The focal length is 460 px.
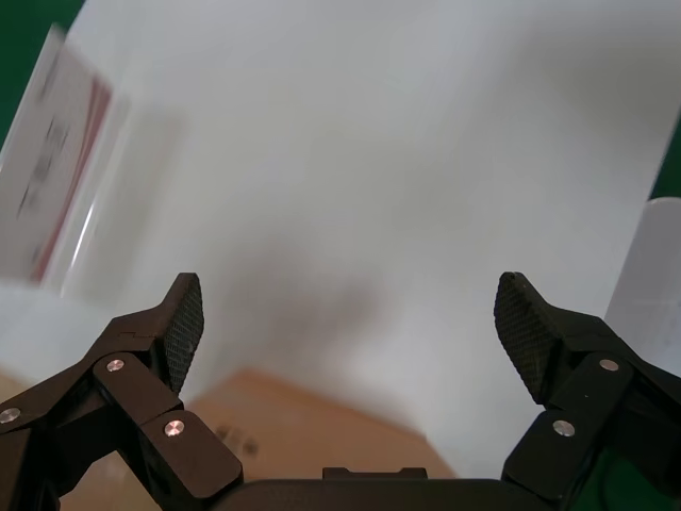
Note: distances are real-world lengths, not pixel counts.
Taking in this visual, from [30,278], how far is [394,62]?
392 millimetres

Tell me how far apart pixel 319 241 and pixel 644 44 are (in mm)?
408

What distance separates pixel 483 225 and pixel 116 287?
1.168ft

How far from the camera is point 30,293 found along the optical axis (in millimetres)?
392

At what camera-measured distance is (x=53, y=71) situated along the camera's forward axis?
1.099ft

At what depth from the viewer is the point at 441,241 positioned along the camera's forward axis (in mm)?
463

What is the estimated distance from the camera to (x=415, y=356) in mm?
450

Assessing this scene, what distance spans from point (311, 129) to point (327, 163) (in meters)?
0.037

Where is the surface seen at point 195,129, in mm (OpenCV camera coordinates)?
(-137, -119, 430)

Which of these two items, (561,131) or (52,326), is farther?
(561,131)

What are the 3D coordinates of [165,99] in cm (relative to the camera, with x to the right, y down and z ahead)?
(-16.5, -14.7, 42.7)

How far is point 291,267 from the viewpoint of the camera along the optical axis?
436 millimetres

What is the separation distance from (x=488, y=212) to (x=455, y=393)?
181mm

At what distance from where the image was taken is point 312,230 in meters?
0.442

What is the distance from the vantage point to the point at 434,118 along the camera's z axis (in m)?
0.471

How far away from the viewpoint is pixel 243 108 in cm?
43.9

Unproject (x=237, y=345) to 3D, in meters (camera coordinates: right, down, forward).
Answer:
(-0.095, 0.083, 0.422)

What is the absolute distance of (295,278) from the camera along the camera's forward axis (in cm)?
43.6

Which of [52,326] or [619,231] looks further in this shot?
[619,231]

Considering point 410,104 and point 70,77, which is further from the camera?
point 410,104

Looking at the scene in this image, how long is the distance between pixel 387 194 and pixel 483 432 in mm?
249
